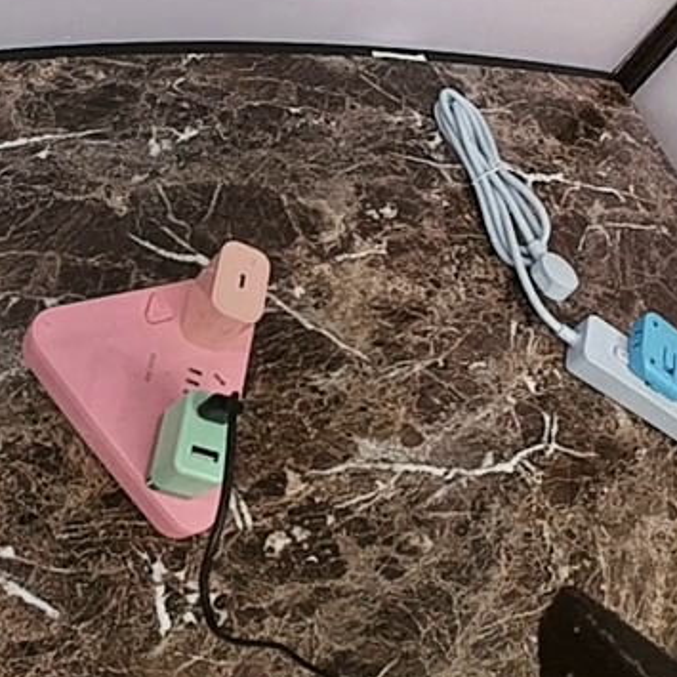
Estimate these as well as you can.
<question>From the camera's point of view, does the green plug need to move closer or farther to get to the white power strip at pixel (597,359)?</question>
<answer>farther</answer>
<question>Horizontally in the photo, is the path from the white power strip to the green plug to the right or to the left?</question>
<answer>left</answer>
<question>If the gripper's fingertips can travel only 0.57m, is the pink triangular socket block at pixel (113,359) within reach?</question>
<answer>yes</answer>
